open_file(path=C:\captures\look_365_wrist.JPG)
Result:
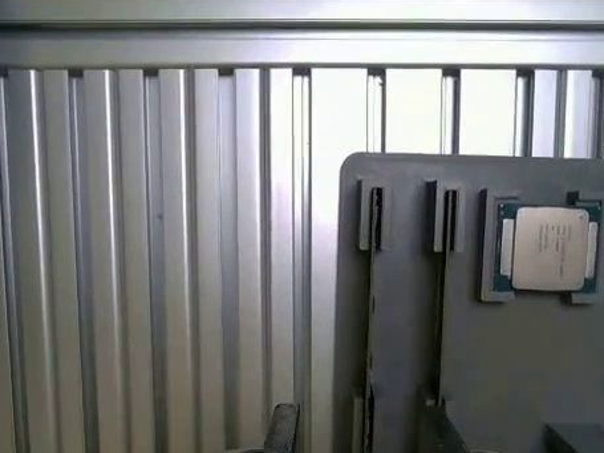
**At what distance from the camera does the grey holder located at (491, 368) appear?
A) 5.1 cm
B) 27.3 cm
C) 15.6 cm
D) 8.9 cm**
B)

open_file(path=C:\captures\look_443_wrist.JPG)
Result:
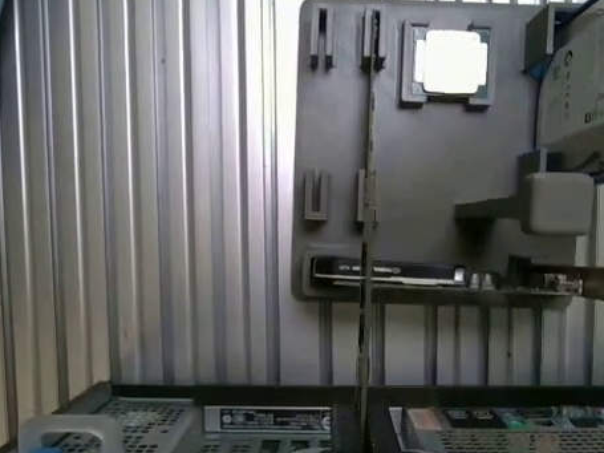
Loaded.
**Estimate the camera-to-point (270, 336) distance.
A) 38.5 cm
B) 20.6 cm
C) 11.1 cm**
A)

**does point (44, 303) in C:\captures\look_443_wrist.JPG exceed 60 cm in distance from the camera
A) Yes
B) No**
B)

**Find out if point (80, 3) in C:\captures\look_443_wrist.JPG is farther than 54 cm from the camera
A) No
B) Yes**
A)

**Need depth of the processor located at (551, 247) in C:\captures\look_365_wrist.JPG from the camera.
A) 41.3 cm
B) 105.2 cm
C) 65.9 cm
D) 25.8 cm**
D)

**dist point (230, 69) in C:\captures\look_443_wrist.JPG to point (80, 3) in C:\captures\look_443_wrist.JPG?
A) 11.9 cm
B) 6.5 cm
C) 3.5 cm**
A)

